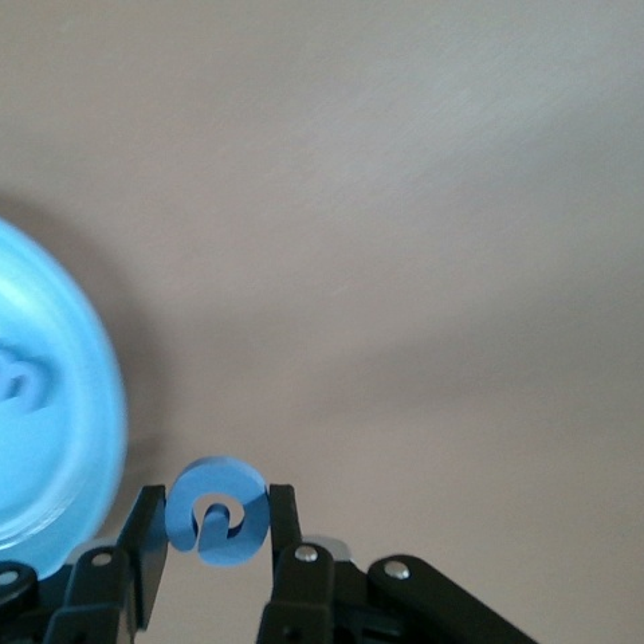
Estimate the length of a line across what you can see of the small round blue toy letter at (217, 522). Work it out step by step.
Real size ≈ 3.1 cm
Edges: (217, 456), (217, 565)
Size in pixels = 565 − 456 = 109 px
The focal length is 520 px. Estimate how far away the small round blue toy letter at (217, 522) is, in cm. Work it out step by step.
Distance = focal length × real size ÷ size in pixels = 520 × 3.1 ÷ 109 = 14.8 cm
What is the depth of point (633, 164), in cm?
23.0
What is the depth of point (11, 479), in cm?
25.1
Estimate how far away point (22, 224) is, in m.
0.24
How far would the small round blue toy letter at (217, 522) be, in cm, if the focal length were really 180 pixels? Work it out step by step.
Distance = focal length × real size ÷ size in pixels = 180 × 3.1 ÷ 109 = 5.1 cm
